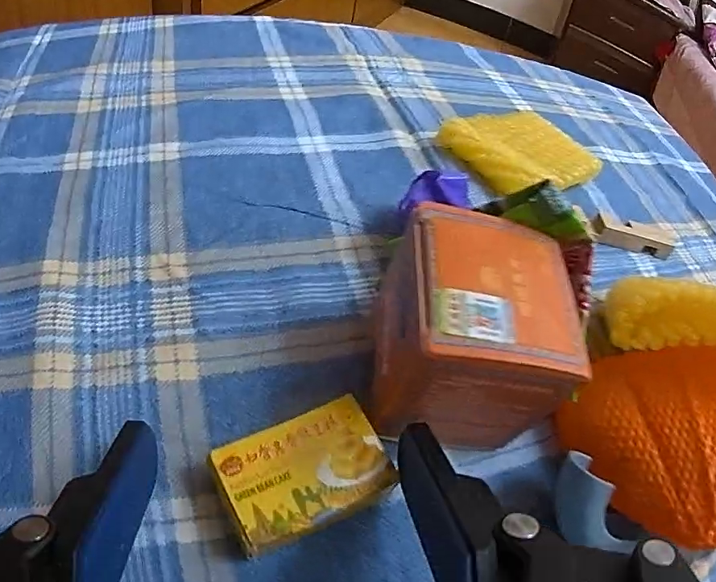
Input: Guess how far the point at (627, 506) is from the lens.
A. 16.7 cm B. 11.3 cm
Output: B
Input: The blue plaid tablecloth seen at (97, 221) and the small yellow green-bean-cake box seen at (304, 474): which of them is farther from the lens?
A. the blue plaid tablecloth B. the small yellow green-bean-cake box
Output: A
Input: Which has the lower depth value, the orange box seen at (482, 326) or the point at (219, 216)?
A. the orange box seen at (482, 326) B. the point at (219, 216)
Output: A
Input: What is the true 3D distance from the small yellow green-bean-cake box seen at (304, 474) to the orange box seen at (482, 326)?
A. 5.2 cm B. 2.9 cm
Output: A
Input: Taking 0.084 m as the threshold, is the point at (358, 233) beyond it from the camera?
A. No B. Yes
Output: B
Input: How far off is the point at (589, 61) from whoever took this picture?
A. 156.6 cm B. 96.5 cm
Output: A
